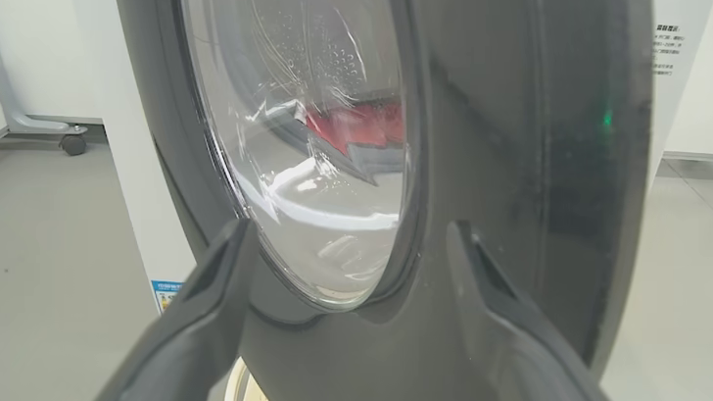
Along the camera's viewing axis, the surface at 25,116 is 109 cm out.
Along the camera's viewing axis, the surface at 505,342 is 8 cm out.
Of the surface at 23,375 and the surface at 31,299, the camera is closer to the surface at 23,375.
